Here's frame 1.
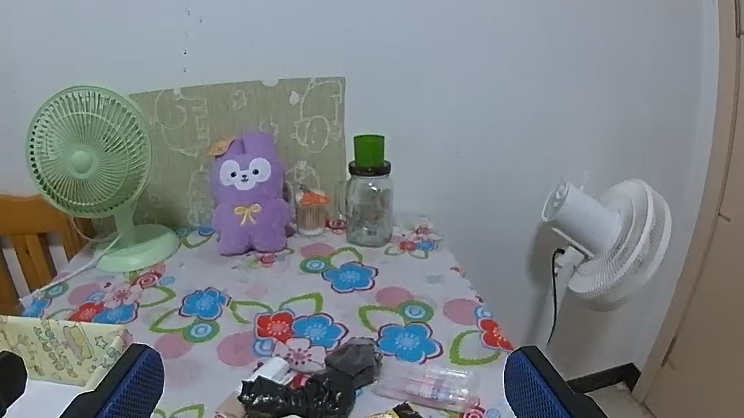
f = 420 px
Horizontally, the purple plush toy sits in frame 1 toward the left.
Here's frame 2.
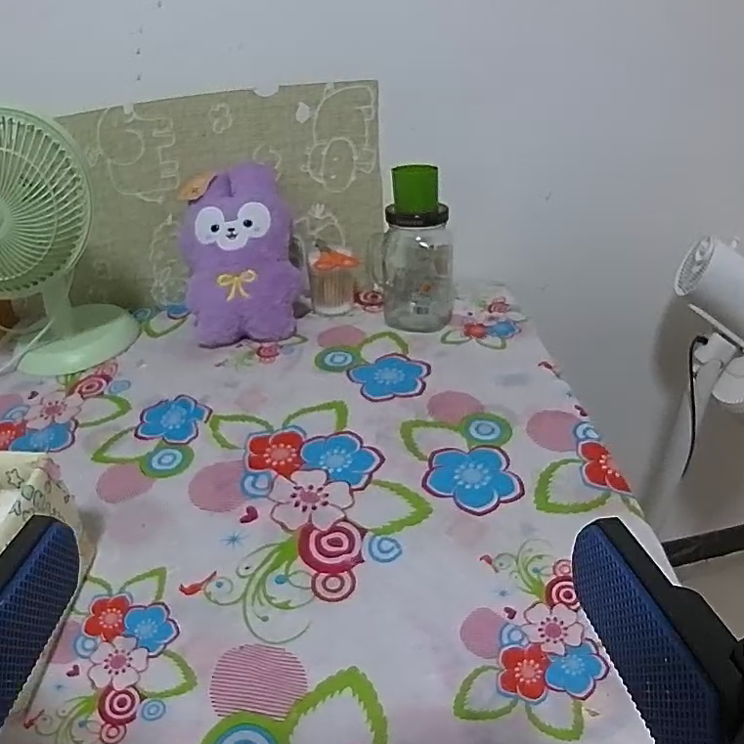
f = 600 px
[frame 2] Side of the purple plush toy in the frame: left.
